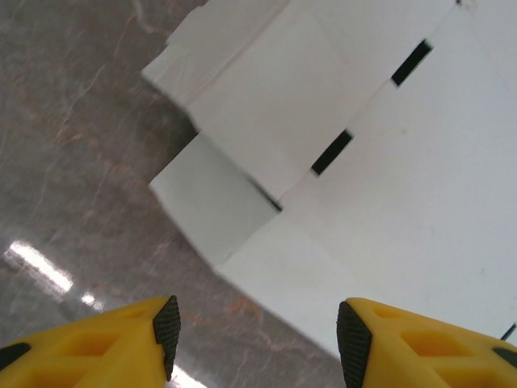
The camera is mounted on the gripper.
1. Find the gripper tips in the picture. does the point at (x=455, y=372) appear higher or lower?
lower
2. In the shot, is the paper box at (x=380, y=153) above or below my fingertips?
above
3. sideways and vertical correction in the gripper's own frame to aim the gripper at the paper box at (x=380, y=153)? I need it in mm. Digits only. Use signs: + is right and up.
(+47, +33)
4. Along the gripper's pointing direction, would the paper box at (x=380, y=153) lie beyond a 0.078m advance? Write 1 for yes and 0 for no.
0
